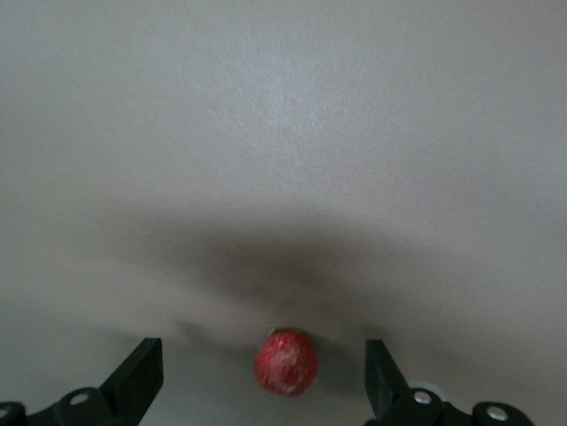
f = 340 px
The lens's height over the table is 17.1 cm.
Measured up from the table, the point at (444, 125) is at 0.0 cm.
